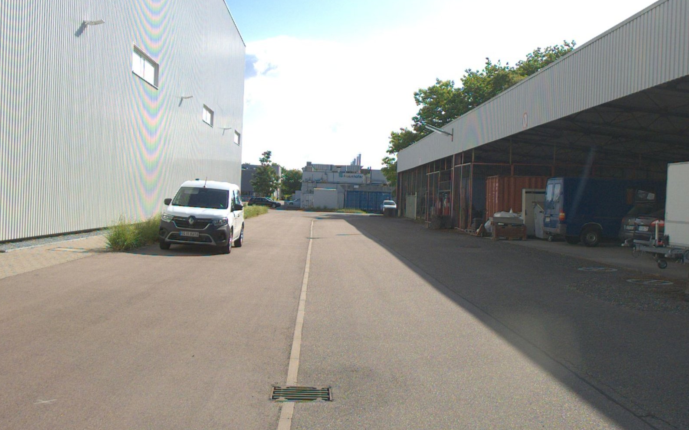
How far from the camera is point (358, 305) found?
1035 cm

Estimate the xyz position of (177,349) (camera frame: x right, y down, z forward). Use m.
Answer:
(-1.68, 1.29, 7.06)

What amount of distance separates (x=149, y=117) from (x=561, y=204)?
16.5m

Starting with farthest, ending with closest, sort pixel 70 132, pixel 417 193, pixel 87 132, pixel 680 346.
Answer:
pixel 417 193
pixel 87 132
pixel 70 132
pixel 680 346

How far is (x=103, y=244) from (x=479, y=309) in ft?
38.5

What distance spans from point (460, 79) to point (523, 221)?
151ft

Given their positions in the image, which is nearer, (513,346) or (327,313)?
(513,346)

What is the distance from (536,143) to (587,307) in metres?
33.2

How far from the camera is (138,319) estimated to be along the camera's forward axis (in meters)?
8.52

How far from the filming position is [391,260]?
693 inches

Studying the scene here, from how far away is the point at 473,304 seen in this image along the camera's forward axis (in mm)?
10303

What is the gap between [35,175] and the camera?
17.3 meters

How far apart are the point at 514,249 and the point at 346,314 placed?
44.9 ft

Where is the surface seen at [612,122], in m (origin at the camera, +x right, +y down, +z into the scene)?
(11.97, -3.93, 31.36)

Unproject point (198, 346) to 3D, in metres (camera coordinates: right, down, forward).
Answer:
(-1.51, 1.29, 7.21)

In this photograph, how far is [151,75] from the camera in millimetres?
29147

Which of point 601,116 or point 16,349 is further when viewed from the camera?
point 601,116

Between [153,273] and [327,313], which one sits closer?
[327,313]

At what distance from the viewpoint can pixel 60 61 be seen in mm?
18608

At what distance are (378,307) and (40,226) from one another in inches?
440

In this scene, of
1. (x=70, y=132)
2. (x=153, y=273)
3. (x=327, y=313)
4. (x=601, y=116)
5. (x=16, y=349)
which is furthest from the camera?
(x=601, y=116)

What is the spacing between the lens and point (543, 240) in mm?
26614

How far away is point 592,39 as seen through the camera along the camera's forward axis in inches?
740
